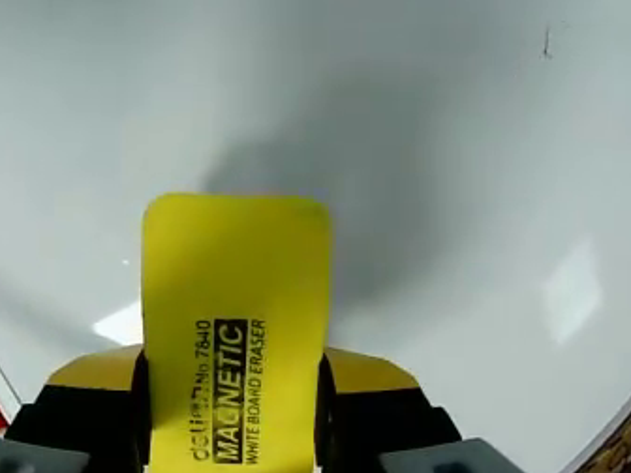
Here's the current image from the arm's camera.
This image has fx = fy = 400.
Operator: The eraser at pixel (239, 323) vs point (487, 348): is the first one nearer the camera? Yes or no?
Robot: Yes.
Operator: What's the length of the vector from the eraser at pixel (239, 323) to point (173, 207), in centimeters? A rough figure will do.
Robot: It's about 3 centimeters.
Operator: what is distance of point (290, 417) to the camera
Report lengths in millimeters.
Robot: Around 93 millimeters.
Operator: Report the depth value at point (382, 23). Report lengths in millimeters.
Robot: Roughly 157 millimeters from the viewpoint.
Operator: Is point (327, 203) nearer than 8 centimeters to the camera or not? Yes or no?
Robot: No.
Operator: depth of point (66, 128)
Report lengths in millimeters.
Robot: Depth: 138 millimeters.
